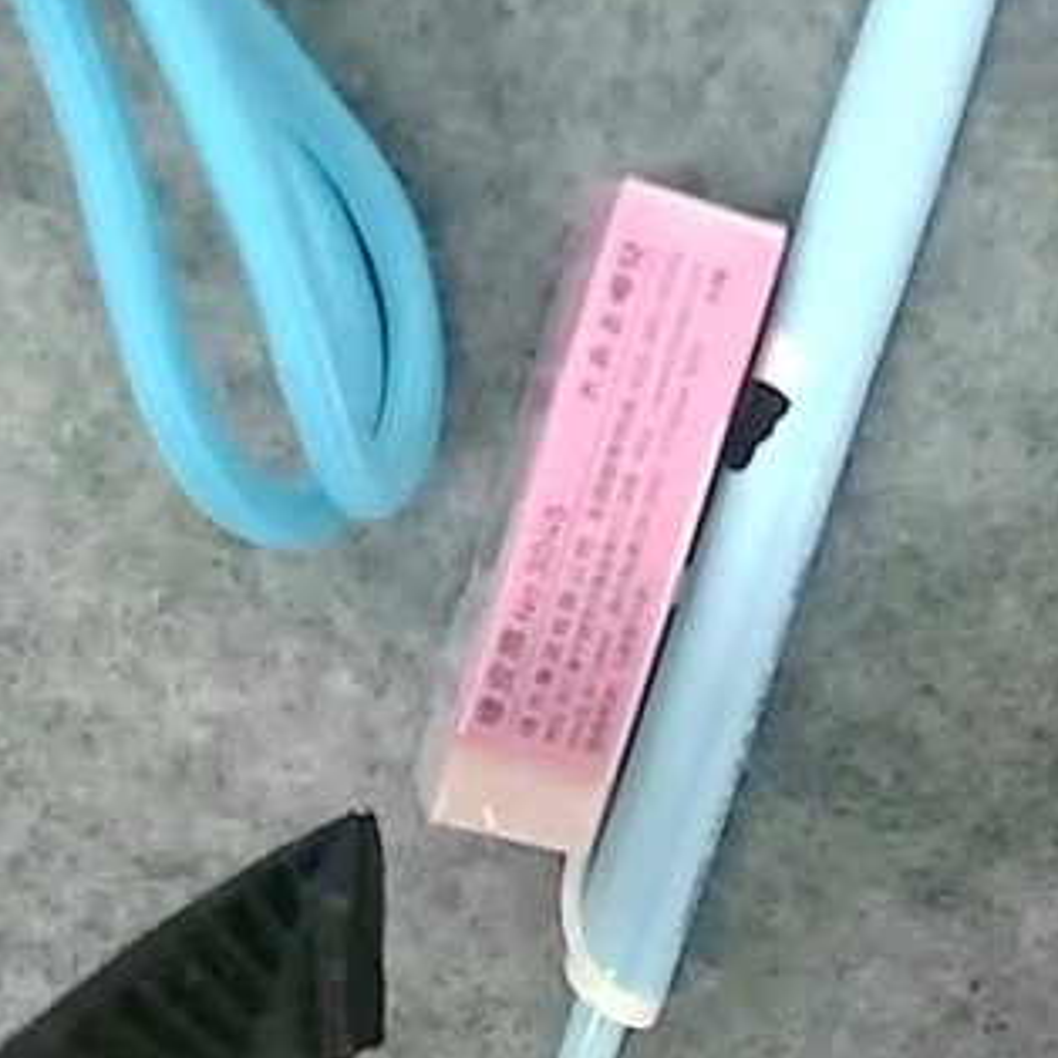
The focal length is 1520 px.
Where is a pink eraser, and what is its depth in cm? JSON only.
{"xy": [608, 513], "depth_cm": 13.4}
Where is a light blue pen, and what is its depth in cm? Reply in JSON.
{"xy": [803, 395], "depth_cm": 13.8}
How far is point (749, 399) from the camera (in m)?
0.14
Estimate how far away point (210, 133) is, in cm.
10.7
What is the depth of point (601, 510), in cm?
13.4
